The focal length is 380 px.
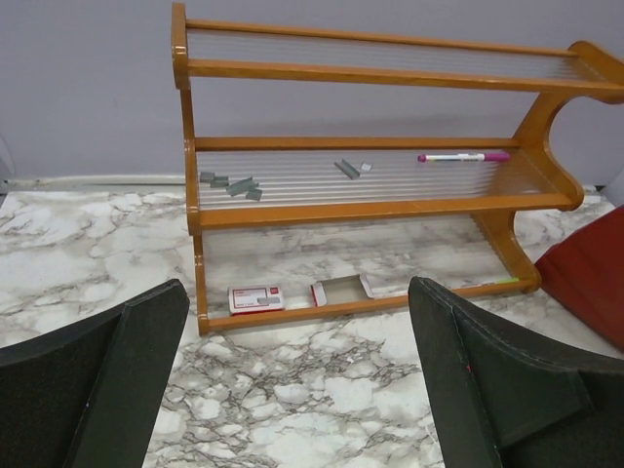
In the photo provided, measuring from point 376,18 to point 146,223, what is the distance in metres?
0.432

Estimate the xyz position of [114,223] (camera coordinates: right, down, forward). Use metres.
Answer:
(-0.293, -0.022, 0.553)

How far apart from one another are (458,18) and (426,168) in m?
0.219

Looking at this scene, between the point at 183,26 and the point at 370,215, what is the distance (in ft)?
0.813

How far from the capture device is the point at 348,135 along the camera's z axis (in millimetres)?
638

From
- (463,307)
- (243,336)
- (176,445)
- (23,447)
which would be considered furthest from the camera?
(243,336)

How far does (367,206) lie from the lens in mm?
419

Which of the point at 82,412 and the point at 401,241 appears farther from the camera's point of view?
the point at 401,241

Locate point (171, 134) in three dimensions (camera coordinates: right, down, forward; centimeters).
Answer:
(-22.3, -16.2, 58.6)

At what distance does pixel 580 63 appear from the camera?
466mm

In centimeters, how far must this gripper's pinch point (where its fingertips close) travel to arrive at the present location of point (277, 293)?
34.6

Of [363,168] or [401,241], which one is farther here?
[401,241]

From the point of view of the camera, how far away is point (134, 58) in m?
0.495

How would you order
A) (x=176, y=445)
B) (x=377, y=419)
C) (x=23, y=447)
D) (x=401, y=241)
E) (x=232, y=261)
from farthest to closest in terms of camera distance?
1. (x=401, y=241)
2. (x=232, y=261)
3. (x=377, y=419)
4. (x=176, y=445)
5. (x=23, y=447)

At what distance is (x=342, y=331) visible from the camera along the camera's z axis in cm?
49.4

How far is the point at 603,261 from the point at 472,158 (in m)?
0.211

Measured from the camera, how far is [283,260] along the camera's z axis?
555 millimetres

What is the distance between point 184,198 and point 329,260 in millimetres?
252

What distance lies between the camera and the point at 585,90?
1.354 ft

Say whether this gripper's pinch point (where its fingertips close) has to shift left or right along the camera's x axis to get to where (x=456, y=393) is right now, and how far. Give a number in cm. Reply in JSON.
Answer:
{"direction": "right", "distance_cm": 4.6}

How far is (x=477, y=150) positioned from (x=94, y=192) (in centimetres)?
57.8

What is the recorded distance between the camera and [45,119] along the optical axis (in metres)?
0.537

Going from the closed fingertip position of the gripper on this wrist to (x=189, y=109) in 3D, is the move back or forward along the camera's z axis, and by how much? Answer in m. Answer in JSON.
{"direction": "forward", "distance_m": 0.243}

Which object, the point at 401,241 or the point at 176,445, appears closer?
the point at 176,445

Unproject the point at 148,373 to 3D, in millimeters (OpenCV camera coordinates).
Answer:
(-50, 40, 114)

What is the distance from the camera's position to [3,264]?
18.93 inches

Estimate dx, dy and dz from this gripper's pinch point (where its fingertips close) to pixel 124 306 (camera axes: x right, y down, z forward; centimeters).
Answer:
(-4.8, 0.1, -3.9)
